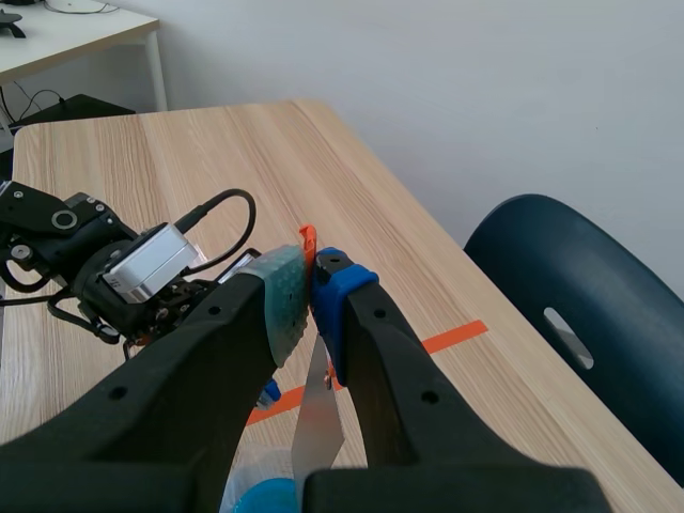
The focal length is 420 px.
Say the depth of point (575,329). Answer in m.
0.603
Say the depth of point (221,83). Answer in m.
1.218
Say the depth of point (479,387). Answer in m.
0.477
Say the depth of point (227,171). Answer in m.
0.703
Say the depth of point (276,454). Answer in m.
0.400
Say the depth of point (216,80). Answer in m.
1.218
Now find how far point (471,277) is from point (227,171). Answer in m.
0.431
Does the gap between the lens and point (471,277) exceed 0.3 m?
Yes
